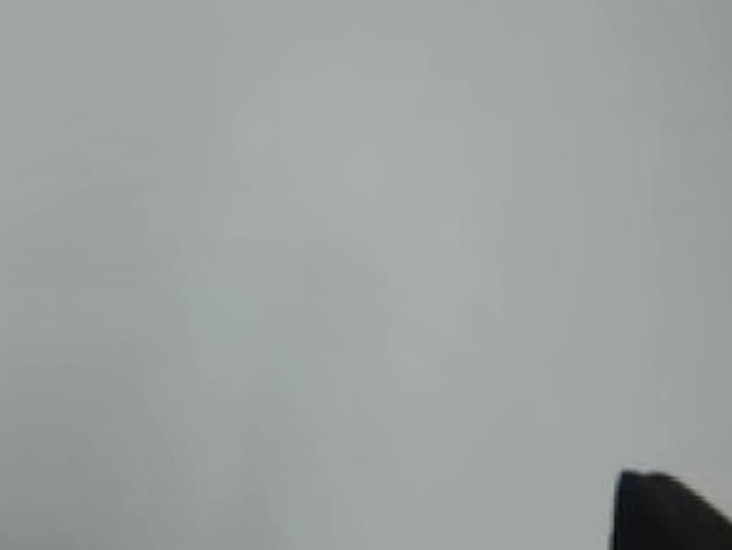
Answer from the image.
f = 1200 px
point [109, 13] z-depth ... 42.0 centimetres.
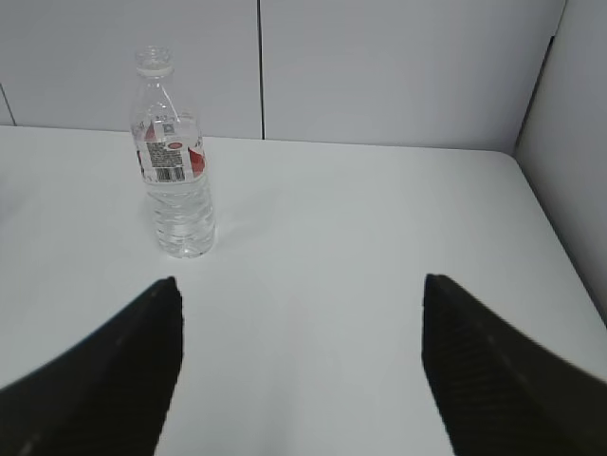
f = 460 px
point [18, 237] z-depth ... 51.4 centimetres.
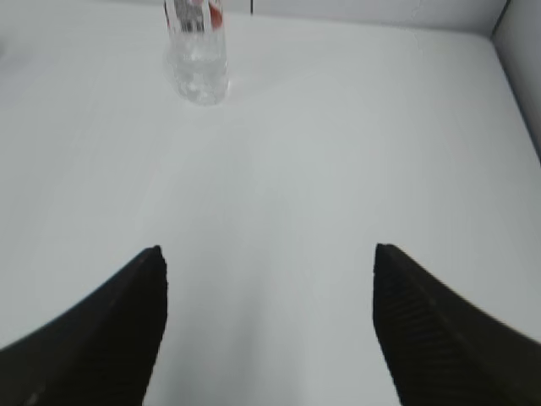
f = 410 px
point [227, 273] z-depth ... 33.5 centimetres.
